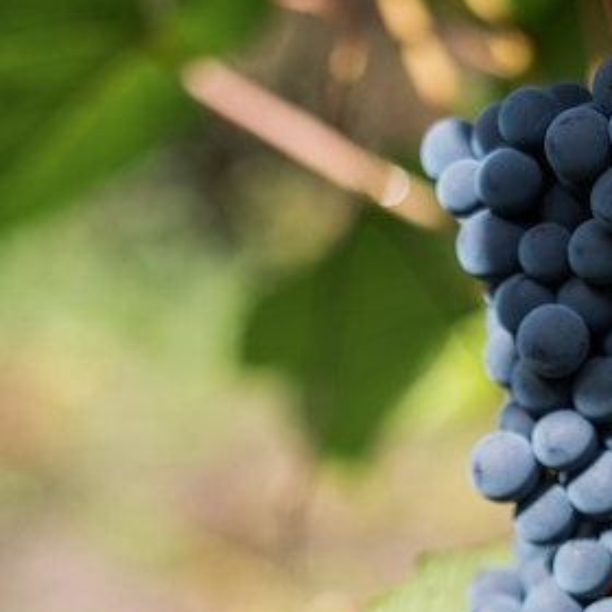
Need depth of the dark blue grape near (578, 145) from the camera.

0.44 m

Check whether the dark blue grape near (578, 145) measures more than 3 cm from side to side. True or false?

false

